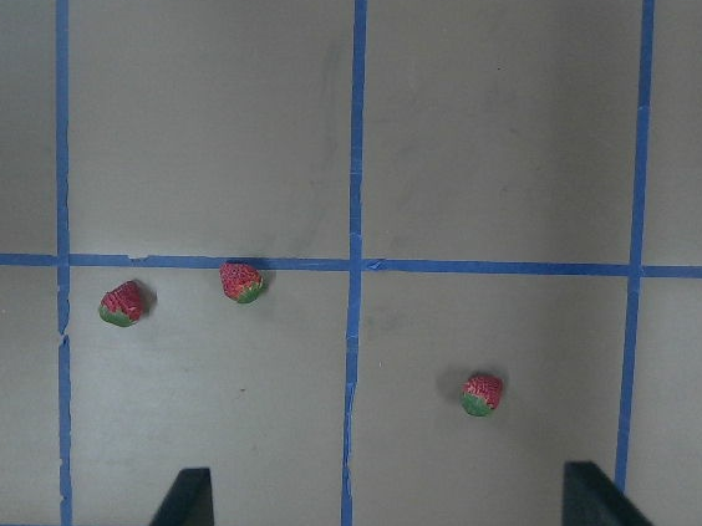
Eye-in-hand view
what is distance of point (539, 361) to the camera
about 0.495 m
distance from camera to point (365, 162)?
about 0.479 m
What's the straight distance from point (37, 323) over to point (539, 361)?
about 0.425 m
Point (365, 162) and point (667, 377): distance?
about 0.317 m
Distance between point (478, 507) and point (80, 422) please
about 0.351 m
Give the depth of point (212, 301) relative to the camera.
about 0.483 m
